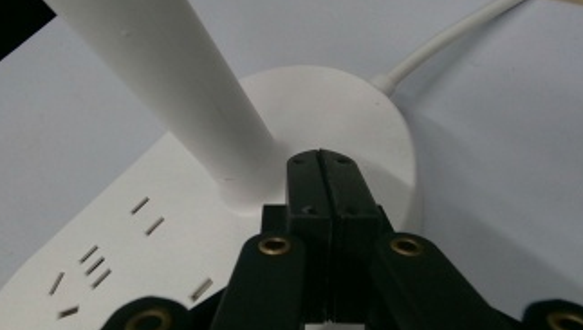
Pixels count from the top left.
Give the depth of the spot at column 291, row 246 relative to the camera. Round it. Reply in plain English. Depth: 7 cm.
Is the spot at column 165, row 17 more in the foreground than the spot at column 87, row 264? yep
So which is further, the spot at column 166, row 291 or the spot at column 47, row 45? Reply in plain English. The spot at column 47, row 45 is deeper.
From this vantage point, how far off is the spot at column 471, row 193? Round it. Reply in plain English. Somewhere near 14 cm.
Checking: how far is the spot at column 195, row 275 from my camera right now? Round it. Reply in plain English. The camera is 12 cm from the spot at column 195, row 275.
